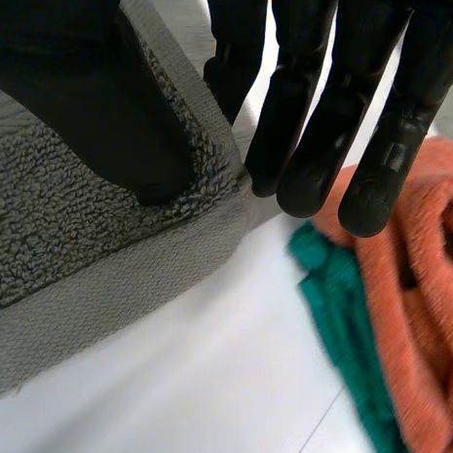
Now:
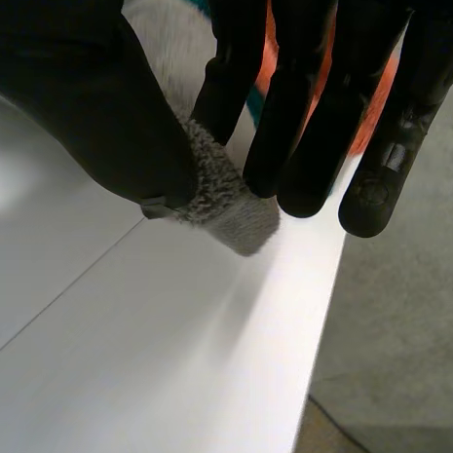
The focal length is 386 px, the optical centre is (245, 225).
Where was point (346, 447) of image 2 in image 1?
out of view
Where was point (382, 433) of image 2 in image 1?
out of view
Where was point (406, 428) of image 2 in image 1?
out of view
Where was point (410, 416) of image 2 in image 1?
out of view
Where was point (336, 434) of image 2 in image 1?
out of view
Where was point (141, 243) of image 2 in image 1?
out of view
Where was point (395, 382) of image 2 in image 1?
out of view
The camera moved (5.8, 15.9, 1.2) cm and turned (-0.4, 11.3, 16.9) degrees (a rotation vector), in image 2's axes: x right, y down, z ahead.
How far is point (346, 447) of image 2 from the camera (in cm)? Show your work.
Same point in image 1: out of view, so can't triangulate
Depth by eye ≈ 123.2 cm
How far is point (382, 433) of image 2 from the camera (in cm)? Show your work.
Same point in image 1: out of view, so can't triangulate
Depth by eye ≈ 114.0 cm
